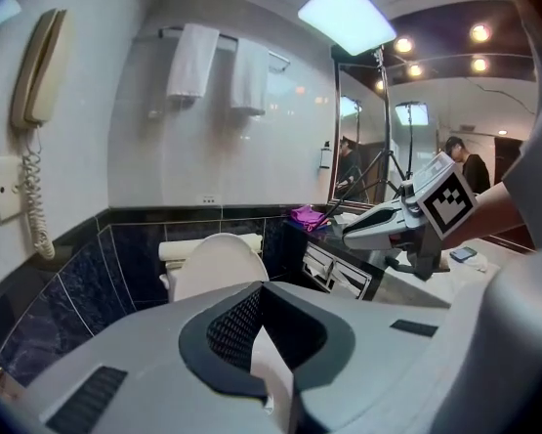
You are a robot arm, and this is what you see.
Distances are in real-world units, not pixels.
Going straight from the spot at (200,280) to the spot at (369,256) covers 59.2 cm.
The spot at (201,291) has a depth from the camera of 43.4 cm.
From the lens, the spot at (369,256) is about 48.7 cm away.
